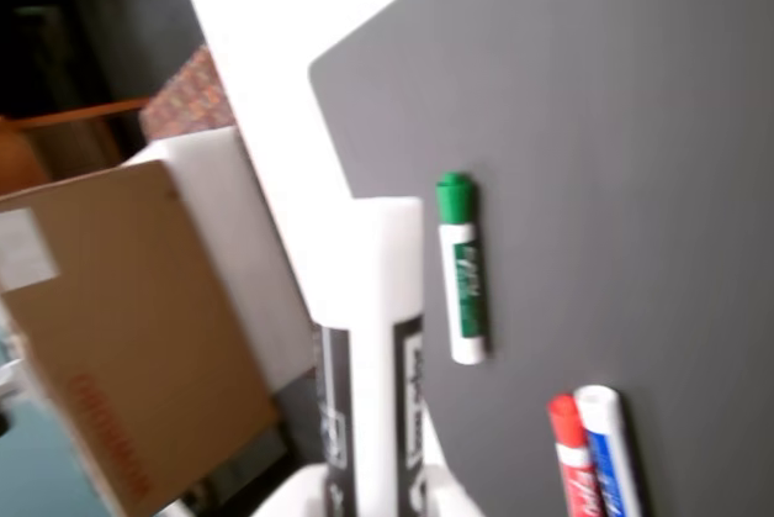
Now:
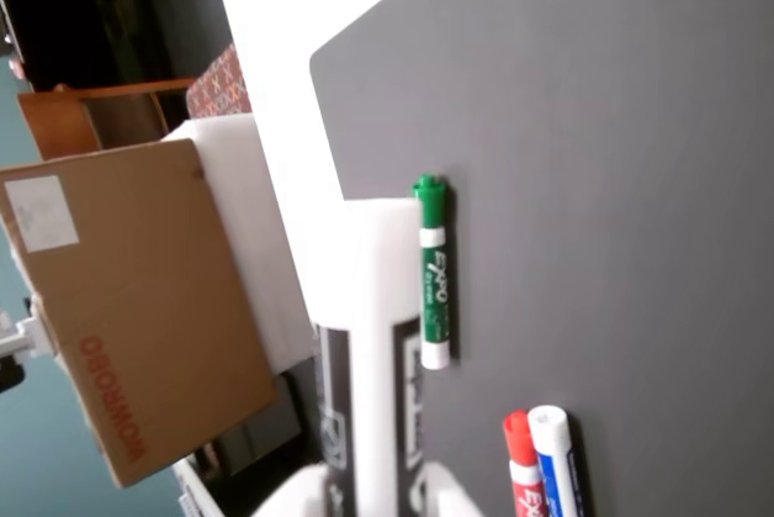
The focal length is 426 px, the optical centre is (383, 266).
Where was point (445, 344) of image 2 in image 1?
[480, 338]
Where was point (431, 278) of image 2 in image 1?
[463, 273]
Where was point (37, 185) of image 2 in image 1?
[8, 219]
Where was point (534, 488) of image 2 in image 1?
[586, 468]
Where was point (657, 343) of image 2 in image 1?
[706, 311]
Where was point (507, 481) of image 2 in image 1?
[554, 465]
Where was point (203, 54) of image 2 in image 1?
[144, 74]
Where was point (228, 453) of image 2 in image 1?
[216, 483]
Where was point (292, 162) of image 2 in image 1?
[291, 173]
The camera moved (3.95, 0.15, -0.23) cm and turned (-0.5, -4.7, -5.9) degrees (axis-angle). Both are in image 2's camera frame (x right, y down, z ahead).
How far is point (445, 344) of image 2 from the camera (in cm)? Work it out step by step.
In image 1: (480, 338)
Lens distortion: small
Corrected for the turn = (480, 338) rotated by (0.5, 4.7, 5.9) degrees = (509, 347)
Disparity in x = 509 - 445 = 64 px
Pixels from centre = 509 - 383 = 126 px
Depth = (focal length · move right - pixels from centre · move ahead) / disparity = (426 · 3.95 - 126 · (-0.23)) / 64 = (1682.7 - (-28.98)) / 64 = 1711.68 / 64 = 26.7 cm
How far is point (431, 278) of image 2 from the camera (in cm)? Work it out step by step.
In image 1: (463, 273)
Lens distortion: small
Corrected for the turn = (463, 273) rotated by (0.5, 4.7, 5.9) degrees = (499, 280)
Disparity in x = 499 - 431 = 68 px
Pixels from centre = 499 - 383 = 116 px
Depth = (focal length · move right - pixels from centre · move ahead) / disparity = (426 · 3.95 - 116 · (-0.23)) / 68 = (1682.7 - (-26.68)) / 68 = 1709.38 / 68 = 25.1 cm
